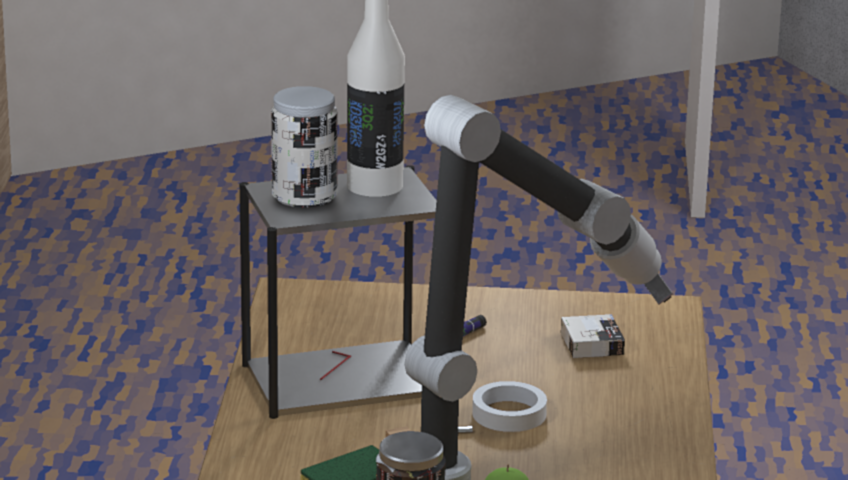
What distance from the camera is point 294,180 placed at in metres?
3.232

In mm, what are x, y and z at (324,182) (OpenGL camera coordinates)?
(-131, 76, -3243)

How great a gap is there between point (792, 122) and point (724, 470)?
1.876 metres

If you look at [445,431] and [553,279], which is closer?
[445,431]

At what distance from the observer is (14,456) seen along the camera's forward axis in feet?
15.319

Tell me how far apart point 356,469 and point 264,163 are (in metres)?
2.989

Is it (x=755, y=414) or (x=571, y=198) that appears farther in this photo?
(x=755, y=414)

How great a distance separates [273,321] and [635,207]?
268.4 cm

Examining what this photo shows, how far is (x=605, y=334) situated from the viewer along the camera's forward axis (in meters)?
3.486

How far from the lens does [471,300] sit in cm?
364.1

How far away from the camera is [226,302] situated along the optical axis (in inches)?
208.84

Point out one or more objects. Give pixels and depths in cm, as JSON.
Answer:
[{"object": "jar", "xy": [410, 457], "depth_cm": 293.4}]

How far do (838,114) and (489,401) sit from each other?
10.719ft

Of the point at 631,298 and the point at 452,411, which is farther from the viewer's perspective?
the point at 631,298

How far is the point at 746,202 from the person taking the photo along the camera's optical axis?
5.858 m

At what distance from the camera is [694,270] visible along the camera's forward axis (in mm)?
5497

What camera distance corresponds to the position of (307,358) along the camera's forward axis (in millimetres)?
3437

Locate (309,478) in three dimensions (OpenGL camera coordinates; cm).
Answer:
(-14.4, -29.9, -307.9)
